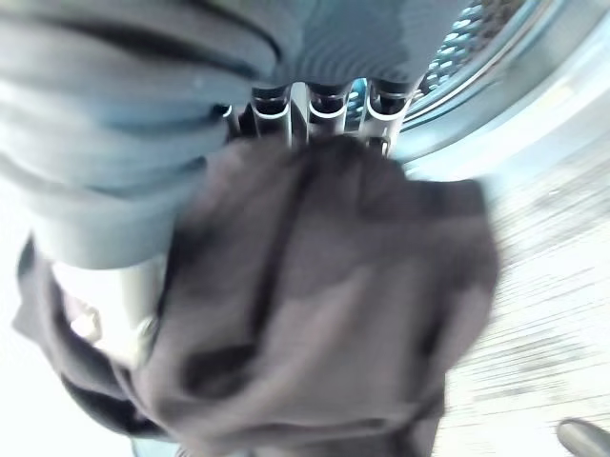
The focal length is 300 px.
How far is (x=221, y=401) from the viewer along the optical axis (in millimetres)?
68

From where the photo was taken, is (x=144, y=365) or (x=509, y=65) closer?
(x=144, y=365)

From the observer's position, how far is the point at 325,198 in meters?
0.080

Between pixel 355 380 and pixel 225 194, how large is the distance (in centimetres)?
5.6

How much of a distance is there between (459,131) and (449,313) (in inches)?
15.43

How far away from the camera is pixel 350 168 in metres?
0.081

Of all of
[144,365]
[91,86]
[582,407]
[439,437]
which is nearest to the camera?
[91,86]

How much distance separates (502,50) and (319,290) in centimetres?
40.1

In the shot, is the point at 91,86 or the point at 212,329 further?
the point at 212,329

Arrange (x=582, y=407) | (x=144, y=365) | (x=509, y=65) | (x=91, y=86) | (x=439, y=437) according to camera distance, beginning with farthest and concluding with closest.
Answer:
(x=439, y=437)
(x=582, y=407)
(x=509, y=65)
(x=144, y=365)
(x=91, y=86)

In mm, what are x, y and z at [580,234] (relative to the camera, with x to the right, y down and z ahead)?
(497, -13, 508)

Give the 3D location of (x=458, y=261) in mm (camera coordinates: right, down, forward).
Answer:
(40, 4, 71)

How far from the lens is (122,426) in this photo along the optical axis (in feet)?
0.329

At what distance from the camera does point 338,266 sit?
0.240 ft

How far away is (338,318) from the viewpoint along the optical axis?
68 millimetres

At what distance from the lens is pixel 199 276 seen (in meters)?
0.068

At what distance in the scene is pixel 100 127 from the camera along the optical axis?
3.9 cm

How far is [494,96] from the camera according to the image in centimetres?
35.3

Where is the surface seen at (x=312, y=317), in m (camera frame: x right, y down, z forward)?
(0.005, 0.017, 0.069)

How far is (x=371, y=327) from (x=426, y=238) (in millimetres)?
25

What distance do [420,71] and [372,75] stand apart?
0.053ft

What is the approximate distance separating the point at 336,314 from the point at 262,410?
2.8 cm

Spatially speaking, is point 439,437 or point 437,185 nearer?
point 437,185
